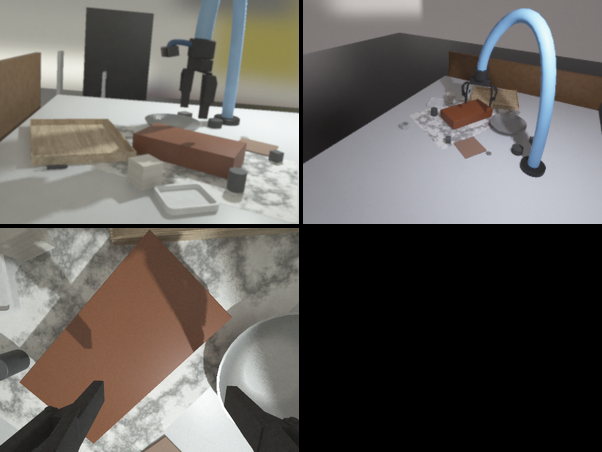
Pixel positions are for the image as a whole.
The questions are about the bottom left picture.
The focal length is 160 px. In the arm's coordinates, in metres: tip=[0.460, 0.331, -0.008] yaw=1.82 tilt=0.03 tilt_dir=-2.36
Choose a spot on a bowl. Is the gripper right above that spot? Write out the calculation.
Bowl: pixel (265, 365)
Where the gripper would land: (162, 372)
Error right in the image ≈ 0.146 m
Error up in the image ≈ -0.002 m
Image right, in the arm's axes = (cos(yaw), sin(yaw)) = (cos(1.82), sin(1.82)) = (-0.247, 0.969)
Image up, in the arm's axes = (-sin(yaw), cos(yaw)) = (-0.969, -0.247)
Move = error right * image right + error up * image up = 0.146 * (-0.247, 0.969) + (-0.002) * (-0.969, -0.247) = (-0.034, 0.142) m
Target = tip + move = (0.460, 0.331) + (-0.034, 0.142) = (0.426, 0.473) m
Distance to move = sqrt((-0.034)^2 + 0.142^2) = 0.146 m
Lined up (within 0.02 m)? 0.146 >= 0.02, so no
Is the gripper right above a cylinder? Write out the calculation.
Cylinder: pixel (13, 363)
Where the gripper would land: (162, 372)
Error right in the image ≈ -0.202 m
Error up in the image ≈ -0.004 m
Image right, in the arm's axes = (cos(yaw), sin(yaw)) = (cos(1.82), sin(1.82)) = (-0.247, 0.969)
Image up, in the arm's axes = (-sin(yaw), cos(yaw)) = (-0.969, -0.247)
Move = error right * image right + error up * image up = -0.202 * (-0.247, 0.969) + (-0.004) * (-0.969, -0.247) = (0.054, -0.195) m
Target = tip + move = (0.460, 0.331) + (0.054, -0.195) = (0.514, 0.136) m
Distance to move = sqrt(0.054^2 + (-0.195)^2) = 0.202 m
Lined up (within 0.02 m)? 0.202 >= 0.02, so no
